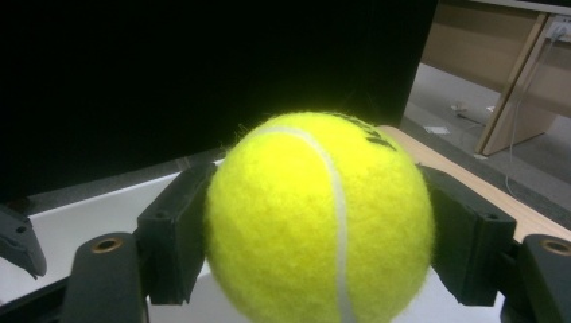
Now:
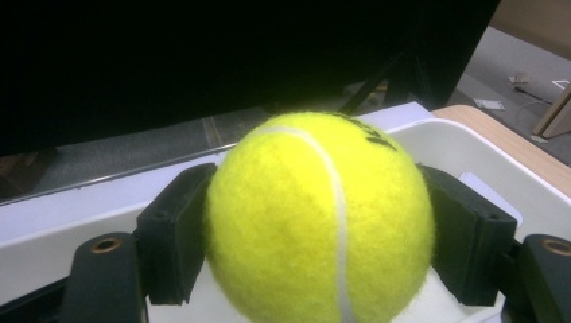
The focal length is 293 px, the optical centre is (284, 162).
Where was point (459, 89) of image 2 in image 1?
[409, 118]
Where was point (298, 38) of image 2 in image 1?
[261, 82]
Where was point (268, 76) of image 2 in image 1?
[237, 116]
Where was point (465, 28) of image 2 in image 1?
[402, 67]
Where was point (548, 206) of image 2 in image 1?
hidden
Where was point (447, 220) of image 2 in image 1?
on the gripper
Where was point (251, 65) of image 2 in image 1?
[220, 107]
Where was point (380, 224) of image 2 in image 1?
moved
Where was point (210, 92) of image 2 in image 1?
[183, 133]
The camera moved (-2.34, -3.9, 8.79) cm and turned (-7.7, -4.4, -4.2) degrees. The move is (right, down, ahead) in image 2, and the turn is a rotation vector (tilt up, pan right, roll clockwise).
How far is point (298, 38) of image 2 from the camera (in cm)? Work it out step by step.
In image 1: (261, 82)
Lens distortion: small
Corrected for the turn = (261, 82) rotated by (7.7, 4.4, 4.2) degrees = (291, 37)
Disparity in x = 291 - 298 = -7 px, too small to triangulate
Depth by eye: about 105.0 cm
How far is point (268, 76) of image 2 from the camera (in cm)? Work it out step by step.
In image 1: (237, 116)
Lens distortion: small
Corrected for the turn = (237, 116) rotated by (7.7, 4.4, 4.2) degrees = (264, 73)
Disparity in x = 264 - 268 = -4 px, too small to triangulate
Depth by eye: about 112.7 cm
